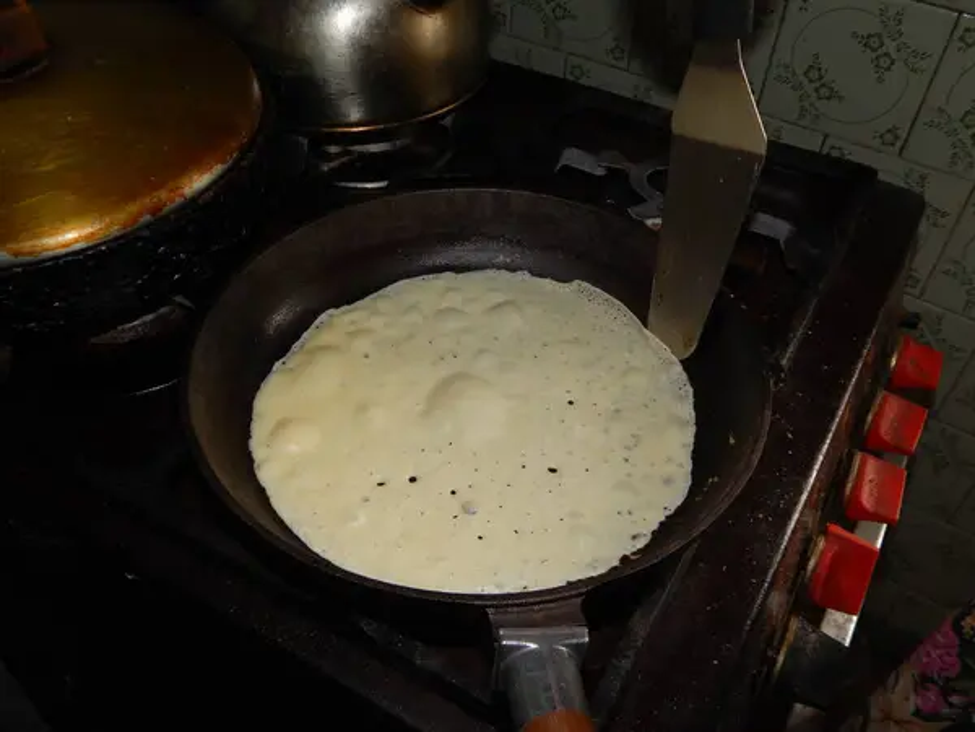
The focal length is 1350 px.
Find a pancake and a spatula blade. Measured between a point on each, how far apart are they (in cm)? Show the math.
Pancake: at (475, 433), depth: about 60.7 cm
Spatula blade: at (706, 191), depth: about 57.9 cm
Gap in the image plane: about 14.4 cm
Depth gap = 60.7 - 57.9 = 2.8 cm
Total distance = sqrt(gap in the image plane^2 + depth gap^2) = sqrt(14.4^2 + 2.8^2) = 14.7 cm
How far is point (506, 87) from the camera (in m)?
0.796
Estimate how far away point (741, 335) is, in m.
0.599
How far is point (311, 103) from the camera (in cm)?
68.5
